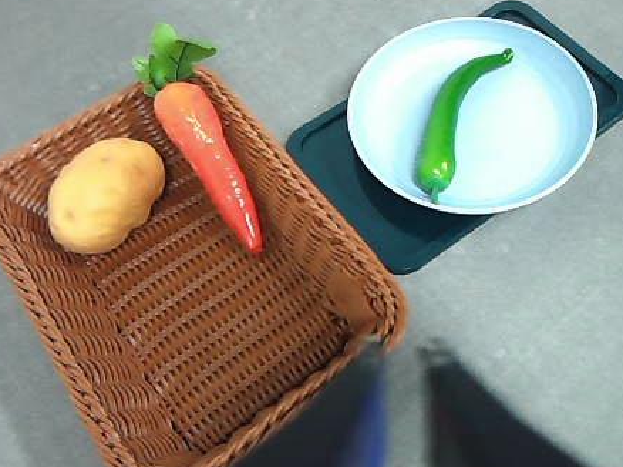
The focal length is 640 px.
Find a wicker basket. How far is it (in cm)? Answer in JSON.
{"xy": [187, 342], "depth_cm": 44.9}
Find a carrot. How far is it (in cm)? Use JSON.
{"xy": [187, 116], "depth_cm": 47.0}
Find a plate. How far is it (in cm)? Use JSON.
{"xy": [528, 114], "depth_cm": 54.8}
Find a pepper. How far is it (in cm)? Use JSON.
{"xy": [437, 161], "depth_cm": 49.1}
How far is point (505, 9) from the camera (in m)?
0.607
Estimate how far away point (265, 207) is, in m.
0.488
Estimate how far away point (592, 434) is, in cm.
42.5
